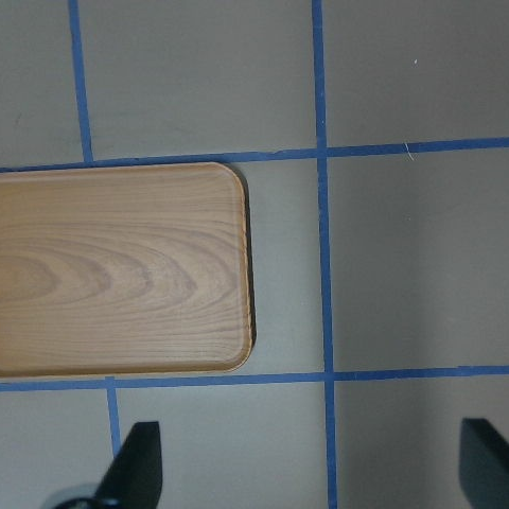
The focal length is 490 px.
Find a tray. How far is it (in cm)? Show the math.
Location: (107, 269)
Edges: (97, 169), (107, 372)
Span in the image = sqrt((107 - 97)^2 + (372 - 169)^2) = 203 px
Real span: about 22.2 cm
Depth = focal length * real span / span in the image = 490 * 22.2 / 203 = 53.6 cm
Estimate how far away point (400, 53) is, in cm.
48.9
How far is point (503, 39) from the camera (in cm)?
48.4
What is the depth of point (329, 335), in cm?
53.2
